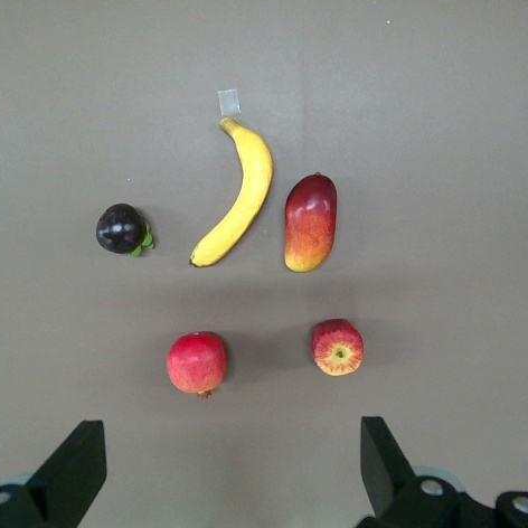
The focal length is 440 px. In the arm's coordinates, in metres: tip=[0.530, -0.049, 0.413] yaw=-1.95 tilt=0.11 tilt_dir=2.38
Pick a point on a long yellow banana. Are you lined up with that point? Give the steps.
Long yellow banana: pixel (255, 158)
Going straight down, the gripper lands at: (268, 250)
Gap right in the picture ≈ -0.012 m
Gap up in the picture ≈ 0.118 m
Picture right, in the arm's axes = (cos(yaw), sin(yaw)) = (cos(-1.95), sin(-1.95)) = (-0.370, -0.929)
Picture up, in the arm's axes = (-sin(yaw), cos(yaw)) = (0.929, -0.370)
Move = gap right × picture right + gap up × picture up = -0.012 × (-0.370, -0.929) + 0.118 × (0.929, -0.370) = (0.114, -0.033) m
Target = tip + move = (0.530, -0.049) + (0.114, -0.033) = (0.644, -0.082) m
Length of the move = √(0.114² + (-0.033)²) = 0.119 m
Lined up (within 0.02 m)? 0.119 ≥ 0.02, so no
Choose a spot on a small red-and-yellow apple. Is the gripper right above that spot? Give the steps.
Small red-and-yellow apple: pixel (338, 343)
Going straight down, the gripper lands at: (268, 250)
Gap right in the picture ≈ 0.086 m
Gap up in the picture ≈ -0.108 m
Picture right, in the arm's axes = (cos(yaw), sin(yaw)) = (cos(-1.95), sin(-1.95)) = (-0.370, -0.929)
Picture up, in the arm's axes = (-sin(yaw), cos(yaw)) = (0.929, -0.370)
Move = gap right × picture right + gap up × picture up = 0.086 × (-0.370, -0.929) + (-0.108) × (0.929, -0.370) = (-0.132, -0.040) m
Target = tip + move = (0.530, -0.049) + (-0.132, -0.040) = (0.398, -0.089) m
Length of the move = √((-0.132)² + (-0.040)²) = 0.138 m
Lined up (within 0.02 m)? 0.138 ≥ 0.02, so no
